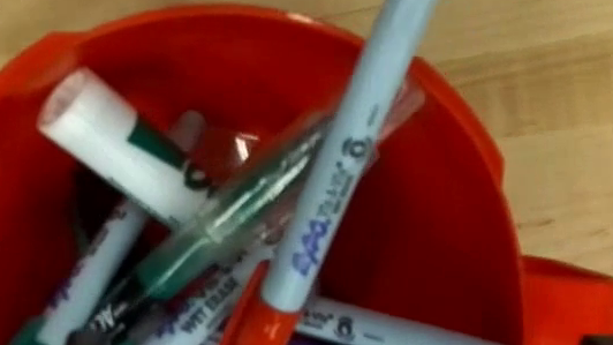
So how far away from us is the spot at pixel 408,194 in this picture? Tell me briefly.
The spot at pixel 408,194 lies at roughly 23.1cm from the camera.
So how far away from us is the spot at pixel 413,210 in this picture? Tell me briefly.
The spot at pixel 413,210 lies at roughly 23.2cm from the camera.
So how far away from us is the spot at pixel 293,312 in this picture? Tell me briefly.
The spot at pixel 293,312 lies at roughly 19.2cm from the camera.
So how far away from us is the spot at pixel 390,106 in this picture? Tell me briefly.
The spot at pixel 390,106 lies at roughly 18.3cm from the camera.
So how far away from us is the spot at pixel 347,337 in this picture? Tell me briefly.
The spot at pixel 347,337 lies at roughly 20.3cm from the camera.
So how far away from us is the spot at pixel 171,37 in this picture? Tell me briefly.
The spot at pixel 171,37 lies at roughly 19.5cm from the camera.
